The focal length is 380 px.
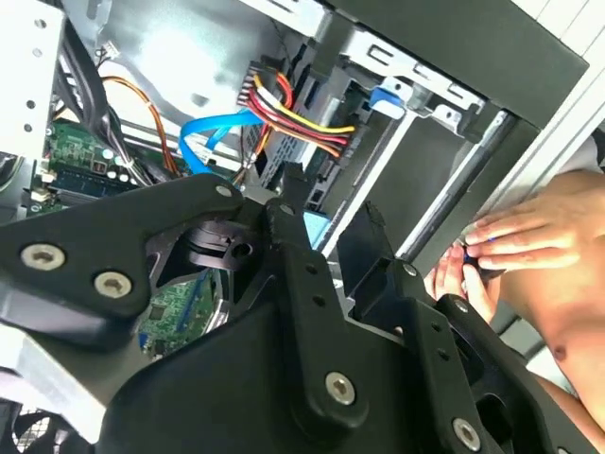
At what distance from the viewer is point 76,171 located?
29.8 cm

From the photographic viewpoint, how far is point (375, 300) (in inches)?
4.80

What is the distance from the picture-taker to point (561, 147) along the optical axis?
17.51 inches

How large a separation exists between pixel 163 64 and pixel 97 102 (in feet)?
0.403

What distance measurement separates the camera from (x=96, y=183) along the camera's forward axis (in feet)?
0.990

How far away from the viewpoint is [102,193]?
29.8cm

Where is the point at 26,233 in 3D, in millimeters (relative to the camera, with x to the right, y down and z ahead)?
(-48, 1, 65)

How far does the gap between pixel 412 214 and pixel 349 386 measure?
7.29 inches

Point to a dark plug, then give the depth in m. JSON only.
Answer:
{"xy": [250, 86], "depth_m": 0.187}

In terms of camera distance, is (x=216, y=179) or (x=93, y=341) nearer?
(x=93, y=341)

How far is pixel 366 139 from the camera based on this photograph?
0.647 ft

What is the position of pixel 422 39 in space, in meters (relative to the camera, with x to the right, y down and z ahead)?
(0.050, -0.077, 0.155)

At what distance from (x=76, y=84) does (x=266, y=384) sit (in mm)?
178

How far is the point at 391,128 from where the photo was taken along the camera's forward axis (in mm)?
198

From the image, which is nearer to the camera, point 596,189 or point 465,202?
point 465,202

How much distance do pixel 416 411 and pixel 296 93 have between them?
209 mm

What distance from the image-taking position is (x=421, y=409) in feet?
0.233

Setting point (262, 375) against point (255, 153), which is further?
point (255, 153)
